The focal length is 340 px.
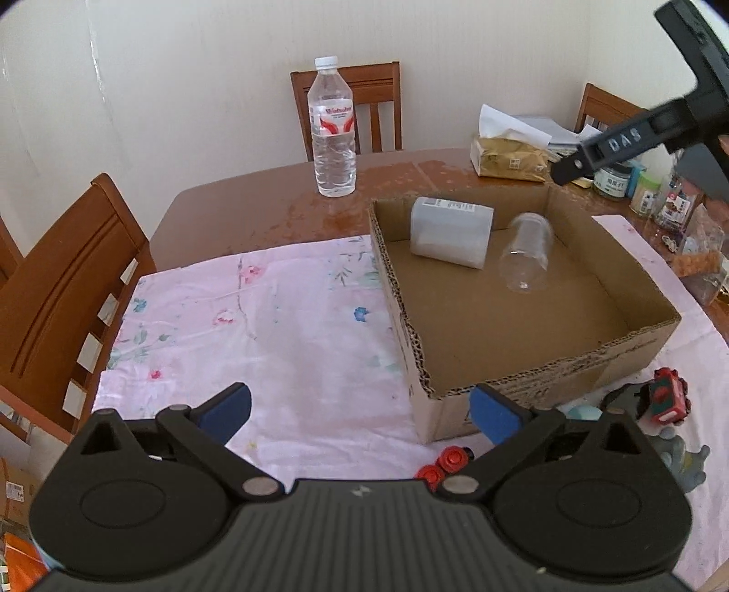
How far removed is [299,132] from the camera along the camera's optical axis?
1142mm

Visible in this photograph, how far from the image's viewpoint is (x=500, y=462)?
66 mm

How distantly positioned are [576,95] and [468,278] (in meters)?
1.537

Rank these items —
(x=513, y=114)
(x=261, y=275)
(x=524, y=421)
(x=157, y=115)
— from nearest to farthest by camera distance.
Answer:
(x=524, y=421)
(x=261, y=275)
(x=157, y=115)
(x=513, y=114)

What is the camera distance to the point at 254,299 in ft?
1.166

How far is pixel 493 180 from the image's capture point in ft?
1.754

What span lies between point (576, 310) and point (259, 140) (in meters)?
1.203

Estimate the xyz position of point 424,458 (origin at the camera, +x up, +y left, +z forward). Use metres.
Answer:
(-0.113, -0.047, 0.230)

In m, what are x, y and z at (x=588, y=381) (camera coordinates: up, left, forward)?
(-0.060, -0.180, 0.220)

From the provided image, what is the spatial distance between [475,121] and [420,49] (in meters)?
0.394

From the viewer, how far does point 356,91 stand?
1.025m

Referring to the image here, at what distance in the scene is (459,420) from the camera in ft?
0.689

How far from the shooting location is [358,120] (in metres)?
1.113

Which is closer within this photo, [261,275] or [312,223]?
[261,275]

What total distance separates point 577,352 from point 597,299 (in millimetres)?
82

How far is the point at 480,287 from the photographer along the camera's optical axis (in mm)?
333

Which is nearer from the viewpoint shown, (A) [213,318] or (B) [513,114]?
(A) [213,318]

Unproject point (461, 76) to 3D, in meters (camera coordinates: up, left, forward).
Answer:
(0.900, -0.397, 1.069)

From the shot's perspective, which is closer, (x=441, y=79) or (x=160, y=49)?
(x=160, y=49)

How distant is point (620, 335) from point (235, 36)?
4.279 feet

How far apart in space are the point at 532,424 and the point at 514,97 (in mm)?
1534

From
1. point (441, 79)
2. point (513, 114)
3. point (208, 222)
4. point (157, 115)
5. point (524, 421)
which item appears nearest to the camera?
point (524, 421)

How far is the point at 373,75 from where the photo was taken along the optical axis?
39.29 inches
